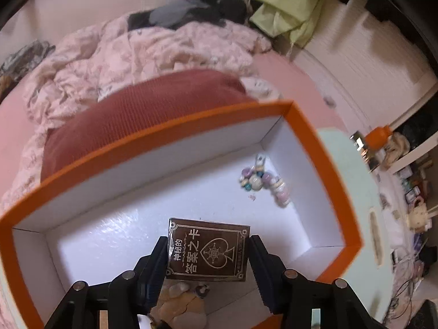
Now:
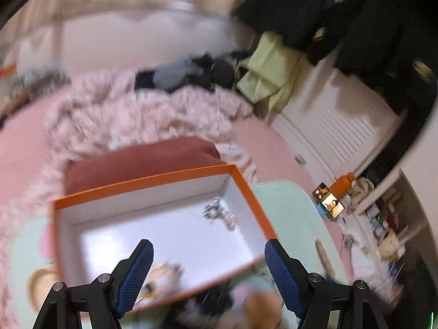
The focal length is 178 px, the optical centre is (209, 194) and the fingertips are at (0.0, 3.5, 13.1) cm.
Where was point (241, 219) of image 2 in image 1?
[296, 188]
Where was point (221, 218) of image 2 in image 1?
[268, 188]
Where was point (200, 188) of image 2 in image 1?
[228, 143]
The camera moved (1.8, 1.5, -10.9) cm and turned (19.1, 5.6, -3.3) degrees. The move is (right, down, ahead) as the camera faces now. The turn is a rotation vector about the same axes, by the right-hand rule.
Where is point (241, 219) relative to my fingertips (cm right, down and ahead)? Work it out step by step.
Match in image 1: (296, 188)
Lens distortion: too large to triangulate
Depth by eye ≈ 25.1 cm
Right of the camera = (x − centre x) × depth / focal length = (241 − 209) × 25.1 / 178 = 4.5 cm
Down from the camera = (y − centre y) × depth / focal length = (219 − 194) × 25.1 / 178 = 3.5 cm
Offset = (right, down, depth) − fingertips = (4.5, 3.5, 25.1) − (0.0, 3.5, 13.1) = (4.5, 0.0, 12.0) cm
Between the fingers? no
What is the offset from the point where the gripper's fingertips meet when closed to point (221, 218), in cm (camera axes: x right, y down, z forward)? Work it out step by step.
Match in image 1: (268, 188)
Lens distortion: small
With the camera's turn undone = (268, 188) rotated by (-19.1, -5.6, 3.3) degrees = (250, 251)
Shift in y = 251 − 218 = 33 px
Pixels from centre = 251 − 194 = 57 px
Depth = (focal length × move down − pixels from centre × move ahead) / shift = (178 × 1.5 − 57 × (-10.9)) / 33 = (267 − (-621.3)) / 33 = 888.3 / 33 = 26.9 cm
Right of the camera = (x − centre x) × depth / focal length = (221 − 209) × 26.9 / 178 = 1.8 cm
Down from the camera = (y − centre y) × depth / focal length = (218 − 194) × 26.9 / 178 = 3.6 cm
Offset = (right, down, depth) − fingertips = (1.8, 3.6, 26.9) − (0.0, 3.5, 13.1) = (1.8, 0.1, 13.8) cm
Between the fingers? no
